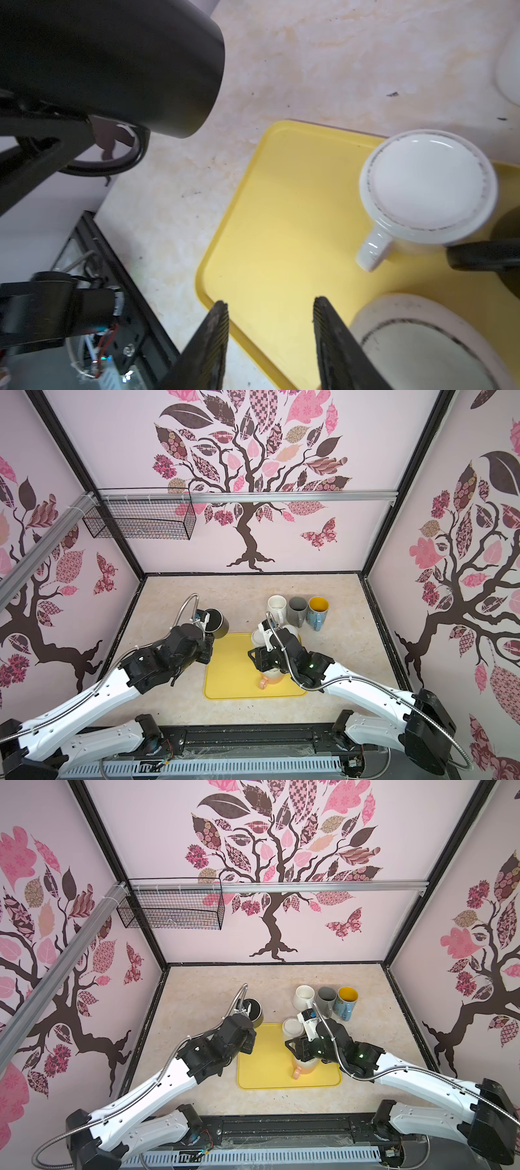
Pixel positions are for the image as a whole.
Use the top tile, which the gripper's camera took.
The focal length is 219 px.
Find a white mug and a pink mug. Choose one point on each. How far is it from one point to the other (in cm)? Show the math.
White mug: at (429, 182), depth ≈ 15.4 cm
Pink mug: at (422, 348), depth ≈ 11.8 cm
Difference in the image plane ≈ 8.9 cm
Depth difference = 15.4 - 11.8 = 3.6 cm
Straight-line distance = √(difference in the image plane² + depth difference²) = √(8.9² + 3.6²) = 9.6 cm
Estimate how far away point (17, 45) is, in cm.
7.3
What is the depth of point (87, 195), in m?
0.574
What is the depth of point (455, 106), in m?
0.237
